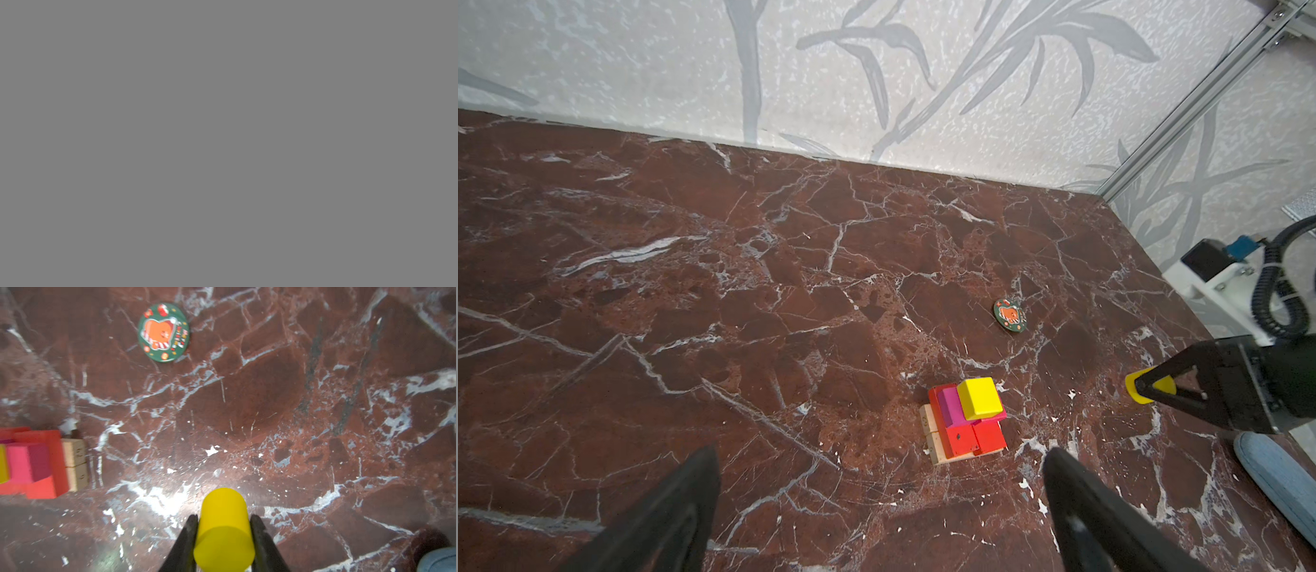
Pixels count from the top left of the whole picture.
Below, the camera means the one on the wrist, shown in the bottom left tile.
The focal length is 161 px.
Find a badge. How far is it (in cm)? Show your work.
Position in the image: (163, 333)
Edge pixels: (138, 334), (188, 331)
Size in the image = sqrt((188 - 138)**2 + (334 - 331)**2) = 50 px
True size ~ 4.9 cm
Depth = focal length * true size / size in the image = 161 * 4.9 / 50 = 15.8 cm
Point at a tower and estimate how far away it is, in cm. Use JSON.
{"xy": [32, 463], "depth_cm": 13.4}
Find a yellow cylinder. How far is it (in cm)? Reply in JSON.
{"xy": [223, 531], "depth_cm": 7.7}
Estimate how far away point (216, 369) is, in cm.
16.0
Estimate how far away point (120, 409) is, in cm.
16.9
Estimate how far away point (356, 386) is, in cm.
15.8
